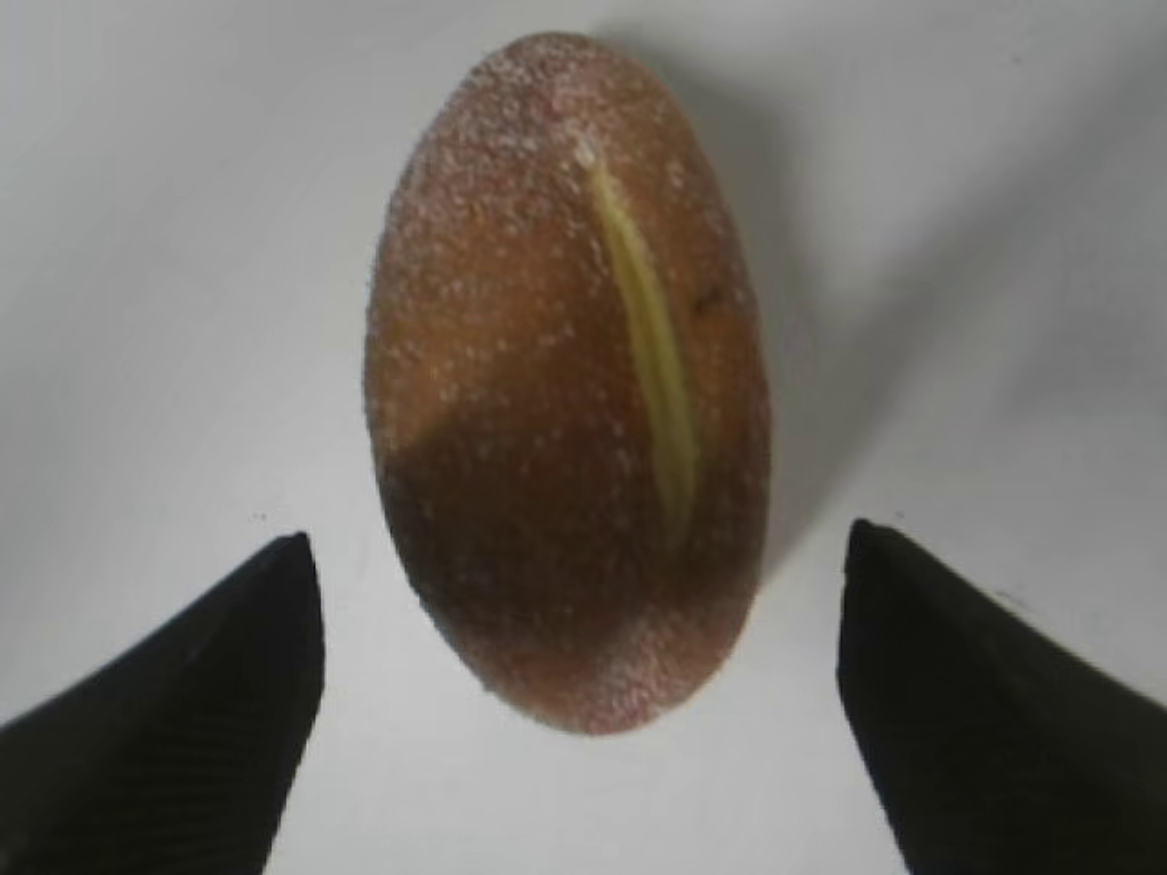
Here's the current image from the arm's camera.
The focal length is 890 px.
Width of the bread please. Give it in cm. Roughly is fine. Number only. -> 6
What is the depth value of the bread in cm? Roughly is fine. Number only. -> 12
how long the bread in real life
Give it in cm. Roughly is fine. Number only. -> 11
